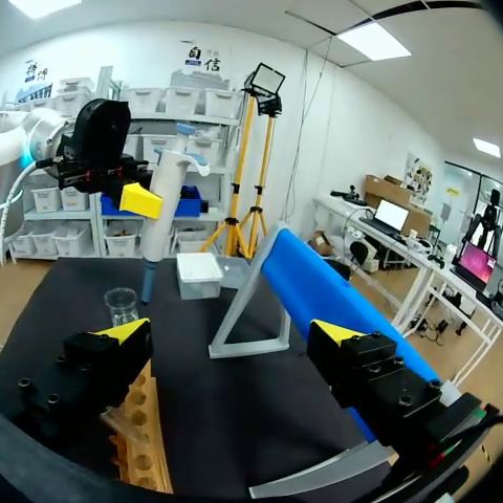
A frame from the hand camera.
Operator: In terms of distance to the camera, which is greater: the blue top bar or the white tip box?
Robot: the white tip box
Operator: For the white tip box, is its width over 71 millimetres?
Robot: yes
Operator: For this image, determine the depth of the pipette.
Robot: roughly 197 millimetres
